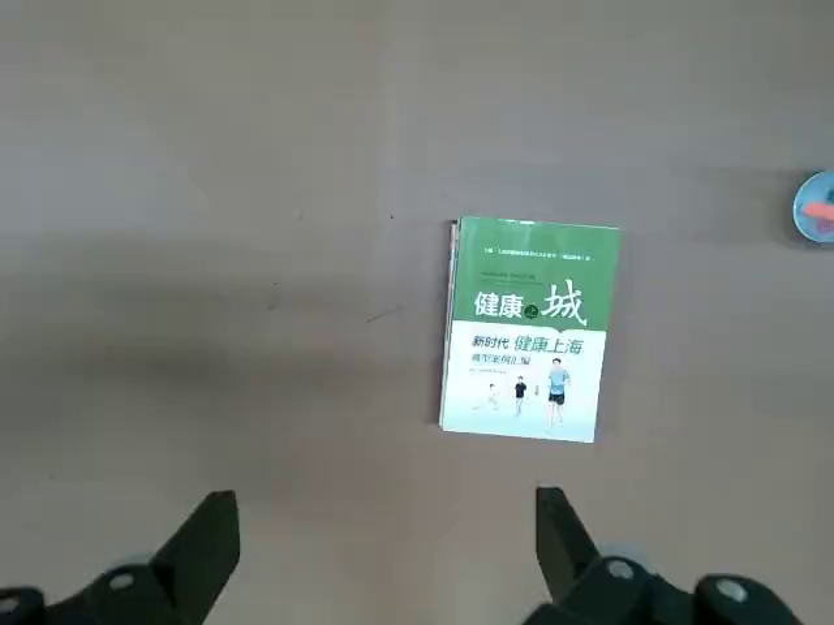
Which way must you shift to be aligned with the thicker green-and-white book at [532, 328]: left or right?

right

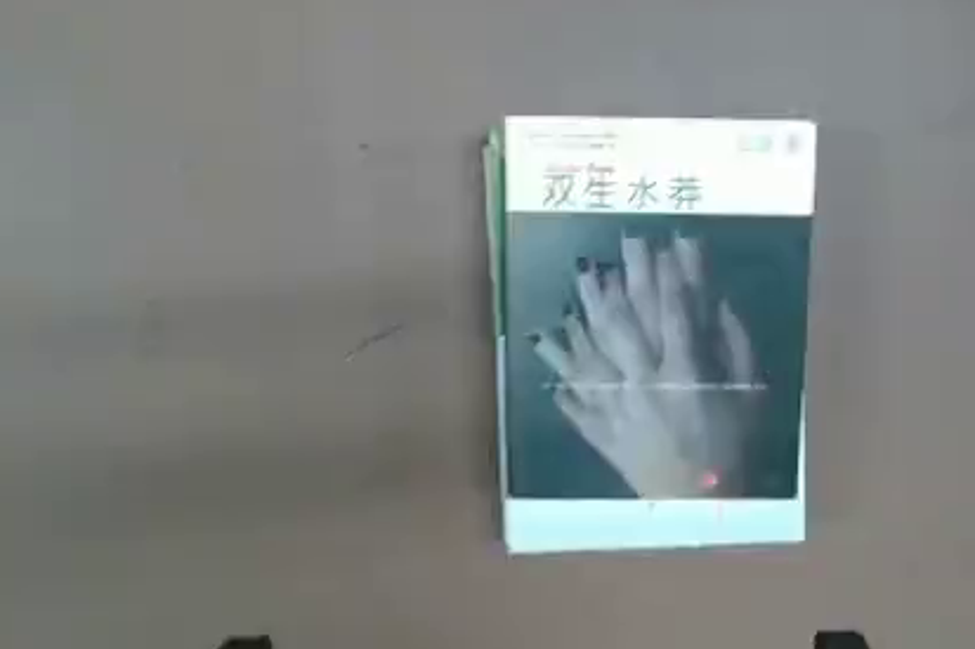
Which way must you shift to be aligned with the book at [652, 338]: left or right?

right

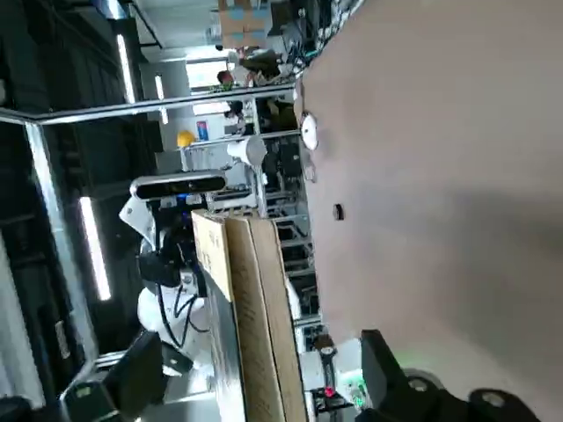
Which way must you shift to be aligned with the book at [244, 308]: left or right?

left

